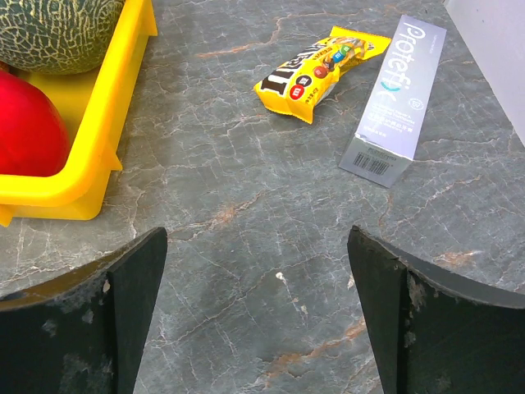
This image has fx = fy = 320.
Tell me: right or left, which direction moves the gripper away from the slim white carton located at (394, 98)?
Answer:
left
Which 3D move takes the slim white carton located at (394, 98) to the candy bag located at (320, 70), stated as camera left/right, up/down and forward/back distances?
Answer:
left: 5.4 centimeters, up: 2.6 centimeters, forward: 1.1 centimeters
